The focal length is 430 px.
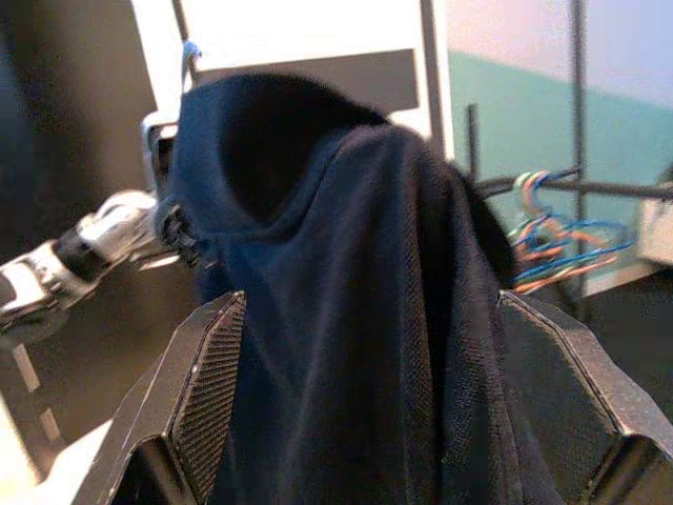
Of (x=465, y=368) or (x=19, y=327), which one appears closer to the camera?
(x=465, y=368)

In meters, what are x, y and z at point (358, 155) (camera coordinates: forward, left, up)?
(0.109, -0.006, 0.023)

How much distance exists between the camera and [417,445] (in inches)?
3.81

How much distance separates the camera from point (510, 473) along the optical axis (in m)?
0.09

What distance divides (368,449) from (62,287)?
372 mm

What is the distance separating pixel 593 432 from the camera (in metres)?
0.07

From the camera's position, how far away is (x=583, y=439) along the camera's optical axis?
0.228 feet

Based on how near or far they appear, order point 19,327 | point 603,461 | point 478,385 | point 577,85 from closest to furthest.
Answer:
point 603,461
point 478,385
point 19,327
point 577,85

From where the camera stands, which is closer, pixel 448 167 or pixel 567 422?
pixel 567 422

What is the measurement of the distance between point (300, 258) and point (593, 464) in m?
0.08

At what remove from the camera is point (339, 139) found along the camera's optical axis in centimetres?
11.6

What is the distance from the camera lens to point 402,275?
0.11m

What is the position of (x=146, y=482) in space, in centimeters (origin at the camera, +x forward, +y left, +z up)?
(6.4, 2.9, -3.6)

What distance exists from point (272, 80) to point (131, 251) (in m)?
0.30

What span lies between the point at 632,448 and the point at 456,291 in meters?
0.05

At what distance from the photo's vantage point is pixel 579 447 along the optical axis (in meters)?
0.07

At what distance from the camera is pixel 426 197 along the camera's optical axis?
0.11m

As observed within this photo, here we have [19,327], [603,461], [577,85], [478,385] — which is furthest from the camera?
[577,85]

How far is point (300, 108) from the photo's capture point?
12.4cm

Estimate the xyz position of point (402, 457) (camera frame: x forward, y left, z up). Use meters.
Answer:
(0.102, -0.016, -0.052)

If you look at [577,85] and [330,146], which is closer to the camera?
[330,146]
